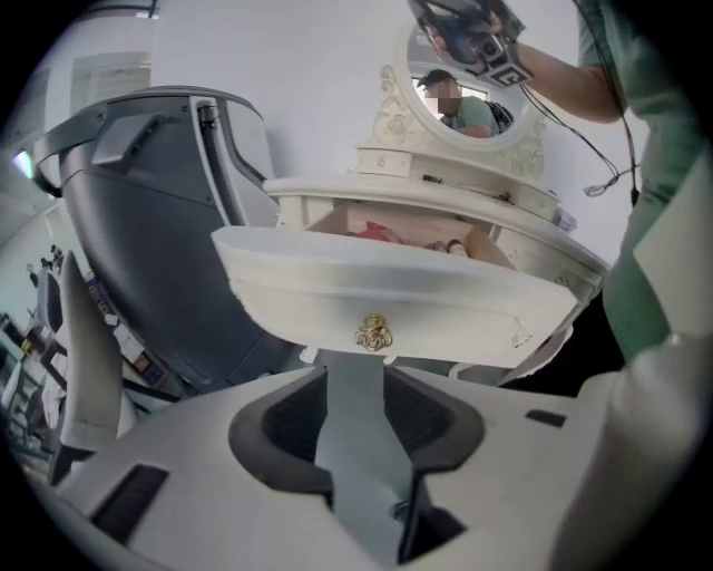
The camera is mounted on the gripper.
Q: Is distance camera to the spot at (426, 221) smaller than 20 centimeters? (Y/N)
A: N
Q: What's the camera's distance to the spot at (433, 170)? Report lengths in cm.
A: 47.8 centimeters
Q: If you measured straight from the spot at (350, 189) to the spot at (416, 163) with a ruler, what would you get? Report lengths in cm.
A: 36.3 centimeters
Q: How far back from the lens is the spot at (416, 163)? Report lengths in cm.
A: 45.8 centimeters
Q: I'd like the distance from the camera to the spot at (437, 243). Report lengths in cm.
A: 37.1 centimeters
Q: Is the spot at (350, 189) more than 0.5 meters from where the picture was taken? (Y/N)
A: N
